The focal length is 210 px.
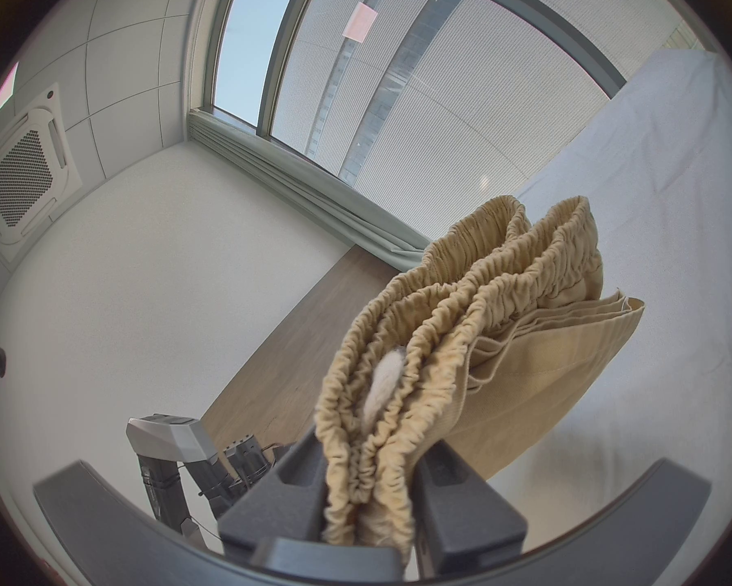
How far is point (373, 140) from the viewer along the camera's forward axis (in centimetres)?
108.2

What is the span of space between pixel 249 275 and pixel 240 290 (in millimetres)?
102

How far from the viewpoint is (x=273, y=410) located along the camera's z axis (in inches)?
30.96

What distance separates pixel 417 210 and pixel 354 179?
0.456 metres

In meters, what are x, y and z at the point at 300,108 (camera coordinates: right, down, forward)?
(-0.438, -1.227, 1.106)

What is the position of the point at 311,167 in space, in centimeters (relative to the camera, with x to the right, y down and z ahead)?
(-34.6, -79.3, 119.9)

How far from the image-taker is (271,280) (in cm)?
112.7

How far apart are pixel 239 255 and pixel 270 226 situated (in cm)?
29.7

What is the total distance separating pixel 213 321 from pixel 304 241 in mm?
730

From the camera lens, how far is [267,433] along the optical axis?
2.393 feet

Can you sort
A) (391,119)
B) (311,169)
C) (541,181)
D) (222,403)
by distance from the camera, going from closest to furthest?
1. (541,181)
2. (222,403)
3. (391,119)
4. (311,169)

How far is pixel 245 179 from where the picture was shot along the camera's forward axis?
1.390 meters

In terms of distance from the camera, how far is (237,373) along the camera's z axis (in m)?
0.817

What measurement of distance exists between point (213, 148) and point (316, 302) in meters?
1.606

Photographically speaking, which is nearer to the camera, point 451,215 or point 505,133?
point 505,133

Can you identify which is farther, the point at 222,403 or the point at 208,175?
the point at 208,175

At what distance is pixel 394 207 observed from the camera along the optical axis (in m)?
1.280

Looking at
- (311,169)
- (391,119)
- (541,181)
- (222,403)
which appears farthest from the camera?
(311,169)

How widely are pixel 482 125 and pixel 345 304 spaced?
1194 millimetres

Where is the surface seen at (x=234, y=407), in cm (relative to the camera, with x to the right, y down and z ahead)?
(-55.8, 48.0, 73.8)

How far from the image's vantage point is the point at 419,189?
1.146m

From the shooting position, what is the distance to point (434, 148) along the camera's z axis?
97.0 cm

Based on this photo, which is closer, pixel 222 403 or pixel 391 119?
pixel 222 403
